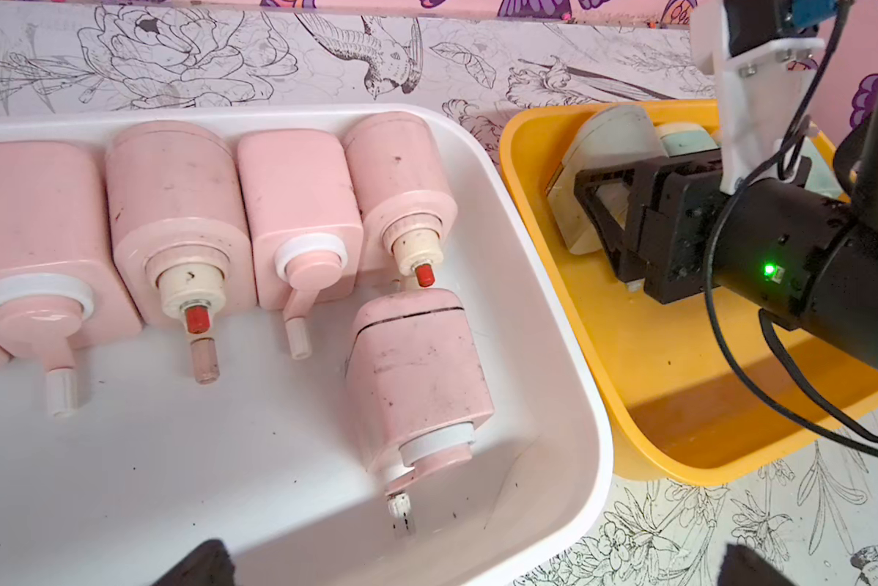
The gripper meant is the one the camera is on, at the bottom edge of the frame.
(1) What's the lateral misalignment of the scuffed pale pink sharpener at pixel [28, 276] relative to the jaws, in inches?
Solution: 6.8 in to the left
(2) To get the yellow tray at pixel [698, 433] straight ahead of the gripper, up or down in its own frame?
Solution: down
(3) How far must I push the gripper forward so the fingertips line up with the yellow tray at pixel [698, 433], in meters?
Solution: 0.202 m
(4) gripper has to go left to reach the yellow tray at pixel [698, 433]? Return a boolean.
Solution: false
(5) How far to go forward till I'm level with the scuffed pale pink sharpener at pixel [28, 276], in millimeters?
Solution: 110 mm
